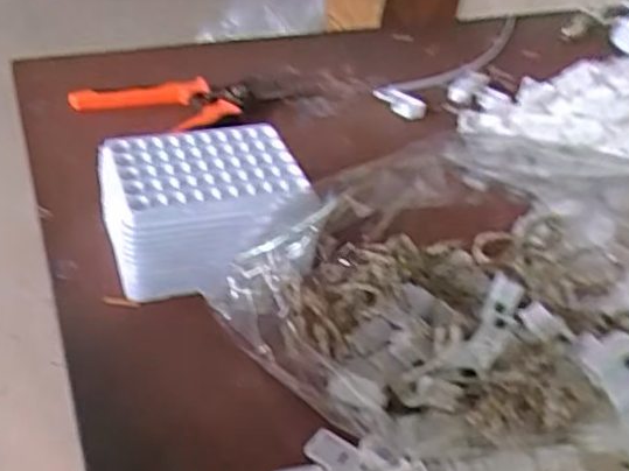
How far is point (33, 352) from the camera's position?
1.31 m

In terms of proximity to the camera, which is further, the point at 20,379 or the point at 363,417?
the point at 20,379

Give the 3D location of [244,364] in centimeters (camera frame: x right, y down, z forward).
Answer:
(-4.3, 7.8, 44.2)

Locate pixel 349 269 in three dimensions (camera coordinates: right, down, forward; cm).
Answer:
(2.0, 2.1, 45.8)

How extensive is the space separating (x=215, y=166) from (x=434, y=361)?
0.19 m

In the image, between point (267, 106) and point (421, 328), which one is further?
point (267, 106)

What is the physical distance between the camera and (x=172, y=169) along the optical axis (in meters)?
0.48

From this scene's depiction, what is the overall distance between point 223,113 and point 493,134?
0.23m

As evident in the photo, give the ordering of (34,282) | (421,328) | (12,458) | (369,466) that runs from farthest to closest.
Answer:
(34,282) → (12,458) → (421,328) → (369,466)

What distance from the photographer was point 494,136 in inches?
25.57

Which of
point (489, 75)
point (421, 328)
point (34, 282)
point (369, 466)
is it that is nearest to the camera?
point (369, 466)

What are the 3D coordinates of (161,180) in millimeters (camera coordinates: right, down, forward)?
(-100, -36, 464)

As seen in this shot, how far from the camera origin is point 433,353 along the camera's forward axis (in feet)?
1.37

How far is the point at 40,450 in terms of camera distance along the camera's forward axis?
1.15 metres

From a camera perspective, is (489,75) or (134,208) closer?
(134,208)

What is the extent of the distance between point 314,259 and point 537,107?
0.26m

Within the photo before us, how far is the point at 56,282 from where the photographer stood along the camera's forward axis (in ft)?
1.56

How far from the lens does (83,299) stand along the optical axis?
461mm

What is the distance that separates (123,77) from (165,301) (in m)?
0.39

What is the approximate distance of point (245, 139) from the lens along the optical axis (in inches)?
20.20

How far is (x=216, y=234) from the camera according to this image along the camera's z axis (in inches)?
17.97

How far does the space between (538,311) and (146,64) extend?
1.595 feet

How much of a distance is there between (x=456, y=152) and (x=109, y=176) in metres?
0.32
